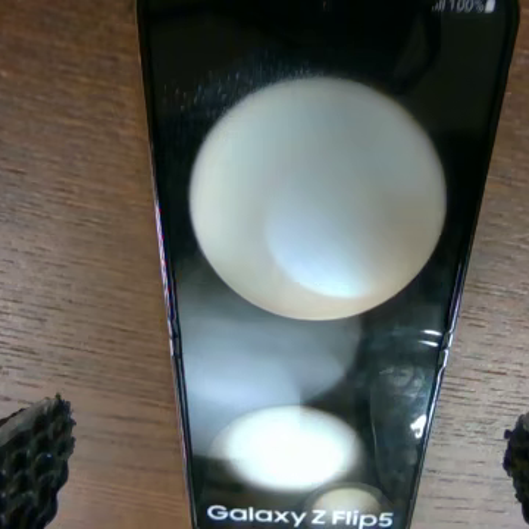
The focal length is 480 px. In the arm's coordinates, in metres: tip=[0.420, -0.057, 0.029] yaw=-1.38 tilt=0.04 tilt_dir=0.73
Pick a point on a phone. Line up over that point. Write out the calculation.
Phone: at (310, 357)
Where the gripper would land: (299, 349)
Error right in the picture ≈ 0.003 m
Error up in the picture ≈ -0.003 m
Picture right, in the arm's axes = (cos(yaw), sin(yaw)) = (cos(-1.38), sin(-1.38)) = (0.190, -0.982)
Picture up, in the arm's axes = (-sin(yaw), cos(yaw)) = (0.982, 0.190)
Move = error right × picture right + error up × picture up = 0.003 × (0.190, -0.982) + (-0.003) × (0.982, 0.190) = (-0.002, -0.004) m
New position = tip + move = (0.420, -0.057) + (-0.002, -0.004) = (0.418, -0.061) m
Distance to move = √((-0.002)² + (-0.004)²) = 0.004 m
Lined up to begin with (within 0.02 m)? 0.004 < 0.02, so yes
